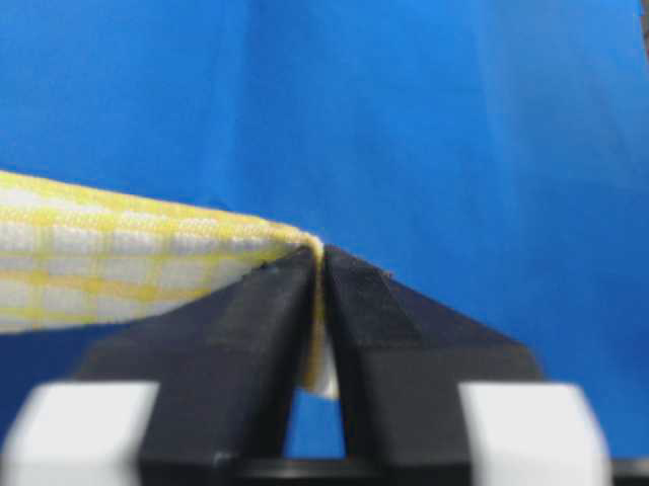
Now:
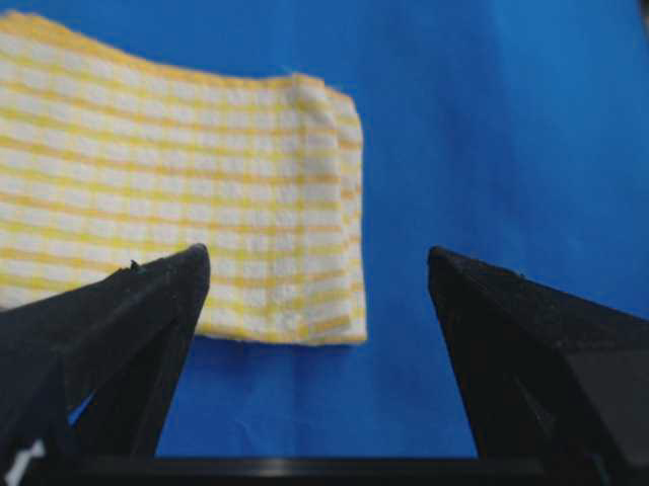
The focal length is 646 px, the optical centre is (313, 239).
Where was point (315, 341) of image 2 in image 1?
out of view
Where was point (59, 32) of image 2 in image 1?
out of view
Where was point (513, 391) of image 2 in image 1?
on the gripper
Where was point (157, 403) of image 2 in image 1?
on the gripper
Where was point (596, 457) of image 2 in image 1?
on the gripper
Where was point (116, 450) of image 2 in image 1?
on the gripper
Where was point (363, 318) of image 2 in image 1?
out of view
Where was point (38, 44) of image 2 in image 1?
out of view
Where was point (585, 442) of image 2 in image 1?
on the gripper
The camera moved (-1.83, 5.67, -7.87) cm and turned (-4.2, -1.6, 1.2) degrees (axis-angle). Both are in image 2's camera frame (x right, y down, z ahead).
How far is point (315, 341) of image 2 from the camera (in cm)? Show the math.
Match in image 1: out of view, so can't triangulate
Depth ~ 27.6 cm
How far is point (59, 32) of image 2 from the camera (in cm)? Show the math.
Match in image 1: out of view, so can't triangulate
Depth ~ 30.5 cm
